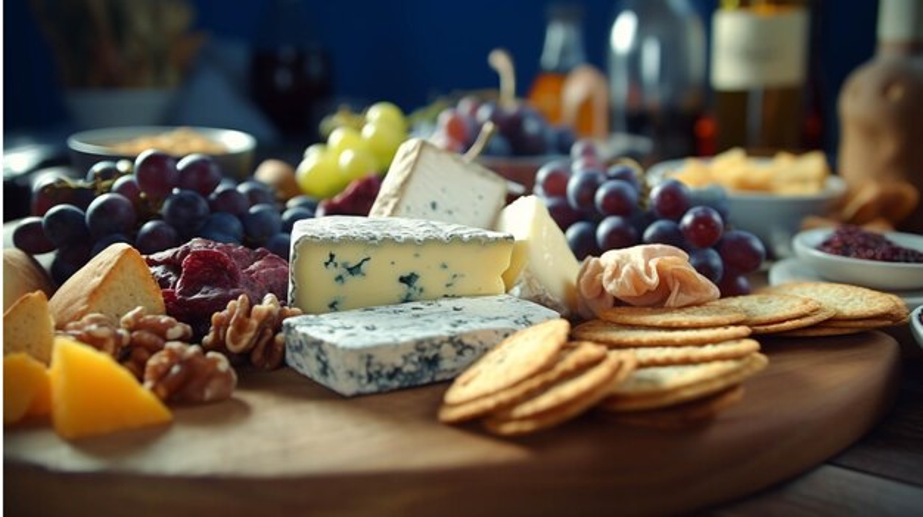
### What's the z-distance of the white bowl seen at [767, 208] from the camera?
86.0 cm

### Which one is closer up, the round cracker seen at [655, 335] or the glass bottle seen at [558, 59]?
the round cracker

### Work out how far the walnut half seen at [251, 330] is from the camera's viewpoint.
65.0 cm

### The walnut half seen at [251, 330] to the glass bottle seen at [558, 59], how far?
68.4 cm

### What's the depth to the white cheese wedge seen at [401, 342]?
62.6 cm

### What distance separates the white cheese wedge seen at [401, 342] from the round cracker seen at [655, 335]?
10.1 cm

